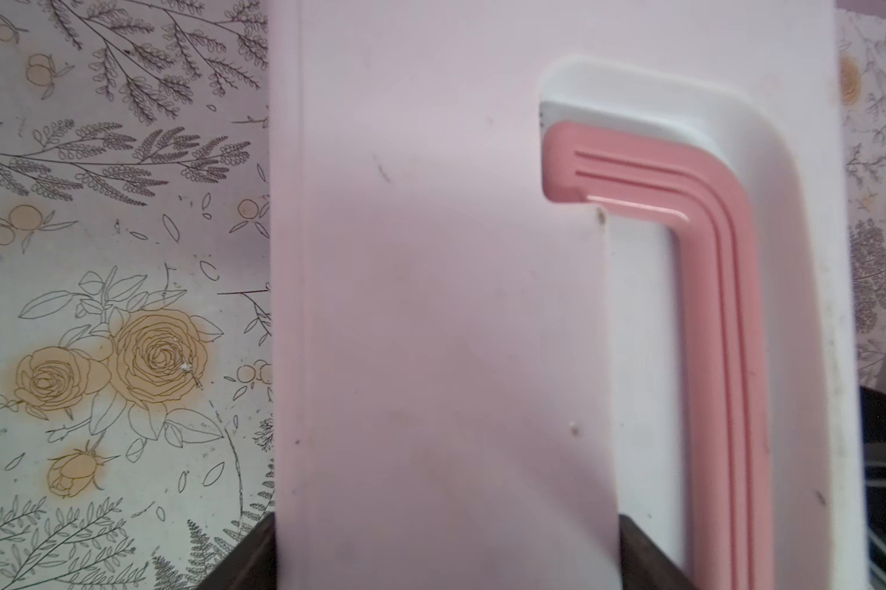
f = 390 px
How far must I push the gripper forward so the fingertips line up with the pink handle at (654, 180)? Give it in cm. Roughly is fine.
3
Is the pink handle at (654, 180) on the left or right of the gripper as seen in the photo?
right
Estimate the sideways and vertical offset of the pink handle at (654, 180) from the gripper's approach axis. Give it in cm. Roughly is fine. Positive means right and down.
[5, -7]
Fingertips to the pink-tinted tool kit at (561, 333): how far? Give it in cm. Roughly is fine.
5
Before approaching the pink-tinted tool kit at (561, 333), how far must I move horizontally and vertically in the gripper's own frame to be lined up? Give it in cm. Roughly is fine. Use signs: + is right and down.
[3, -4]
